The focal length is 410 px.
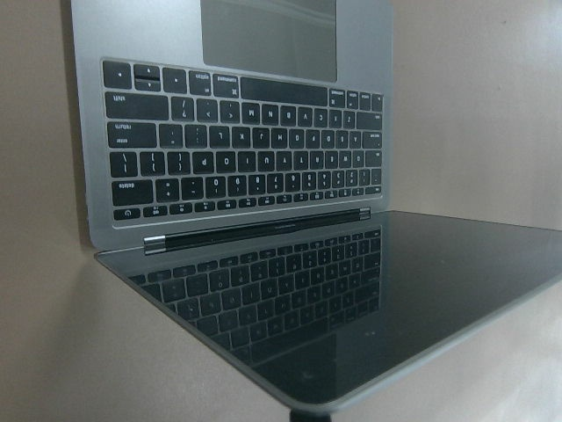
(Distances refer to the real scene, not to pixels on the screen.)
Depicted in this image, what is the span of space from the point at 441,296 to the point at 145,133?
0.675 feet

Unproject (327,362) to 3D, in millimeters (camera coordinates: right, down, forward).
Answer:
(16, 52, 142)

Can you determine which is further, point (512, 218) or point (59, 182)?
point (512, 218)

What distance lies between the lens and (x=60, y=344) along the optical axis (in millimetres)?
259

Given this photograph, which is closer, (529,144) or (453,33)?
(453,33)

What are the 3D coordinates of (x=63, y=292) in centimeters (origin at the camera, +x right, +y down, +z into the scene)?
(-13.8, 5.0, 25.8)

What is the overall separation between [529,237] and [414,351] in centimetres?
20.6

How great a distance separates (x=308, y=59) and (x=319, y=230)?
148 mm

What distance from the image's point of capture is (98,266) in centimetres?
27.0

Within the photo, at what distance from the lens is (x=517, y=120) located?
2.106ft

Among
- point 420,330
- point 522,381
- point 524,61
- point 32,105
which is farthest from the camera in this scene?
point 522,381

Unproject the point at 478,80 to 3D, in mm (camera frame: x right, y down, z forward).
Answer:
(267, -180, 553)

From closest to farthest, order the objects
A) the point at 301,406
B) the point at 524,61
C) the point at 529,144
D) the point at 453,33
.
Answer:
the point at 301,406 → the point at 453,33 → the point at 524,61 → the point at 529,144

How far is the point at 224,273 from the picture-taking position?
23.3 cm

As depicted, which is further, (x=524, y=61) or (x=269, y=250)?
(x=524, y=61)

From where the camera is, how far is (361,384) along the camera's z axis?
0.13 metres

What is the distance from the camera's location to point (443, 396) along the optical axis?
574 millimetres

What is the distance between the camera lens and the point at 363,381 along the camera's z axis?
0.429 feet

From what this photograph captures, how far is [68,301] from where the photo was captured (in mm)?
260

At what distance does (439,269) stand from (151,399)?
0.736ft

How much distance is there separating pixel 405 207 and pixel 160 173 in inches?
11.84

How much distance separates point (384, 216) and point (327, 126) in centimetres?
10.7

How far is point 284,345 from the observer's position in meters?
0.15
